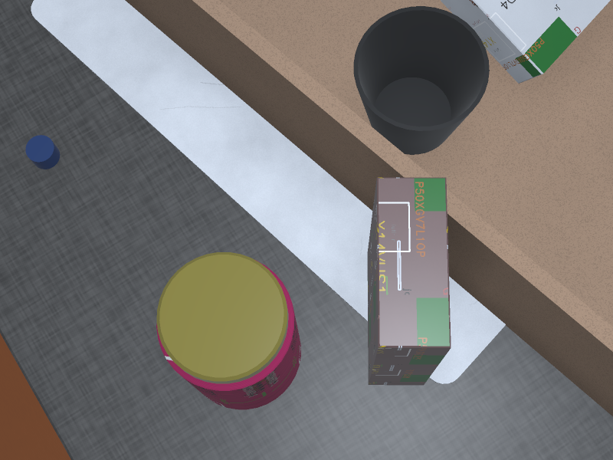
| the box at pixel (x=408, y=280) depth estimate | 53.7 cm |
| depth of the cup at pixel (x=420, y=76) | 74.7 cm |
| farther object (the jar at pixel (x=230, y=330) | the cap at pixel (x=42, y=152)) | The cap |
